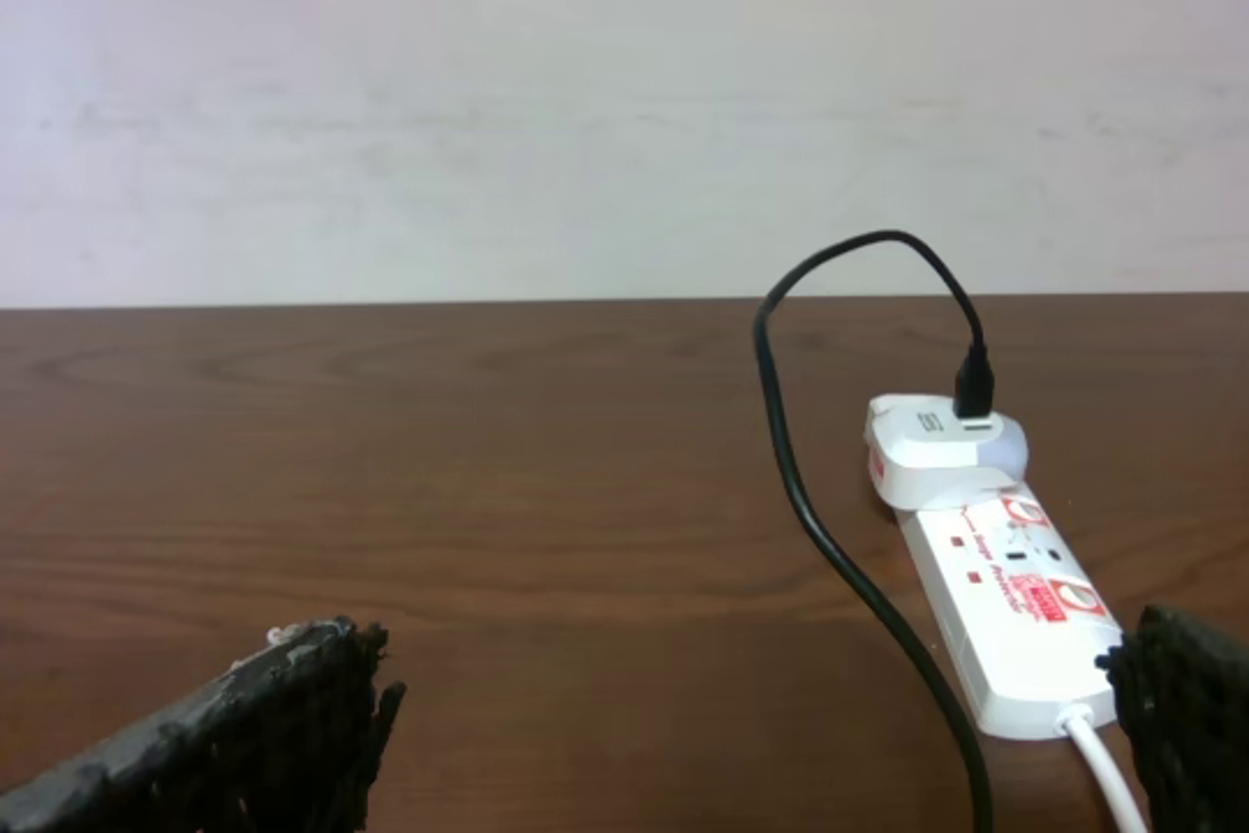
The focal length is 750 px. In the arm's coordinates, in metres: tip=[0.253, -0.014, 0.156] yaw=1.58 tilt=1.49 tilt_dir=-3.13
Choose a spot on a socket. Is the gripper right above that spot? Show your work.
Socket: at (1014, 607)
Where the gripper would land: below the picture
Error right in the picture: about 0.109 m
Error up in the picture: about 0.156 m
Picture right, in the arm's axes = (cos(yaw), sin(yaw)) = (cos(1.58), sin(1.58)) = (-0.009, 1.000)
Picture up, in the arm's axes = (-sin(yaw), cos(yaw)) = (-1.000, -0.009)
Move = error right * picture right + error up * picture up = 0.109 * (-0.009, 1.000) + 0.156 * (-1.000, -0.009) = (-0.157, 0.108) m
New position = tip + move = (0.253, -0.014) + (-0.157, 0.108) = (0.096, 0.094) m
Length of the move = sqrt((-0.157)^2 + 0.108^2) = 0.191 m
Lined up (within 0.02 m)? 0.191 >= 0.02, so no
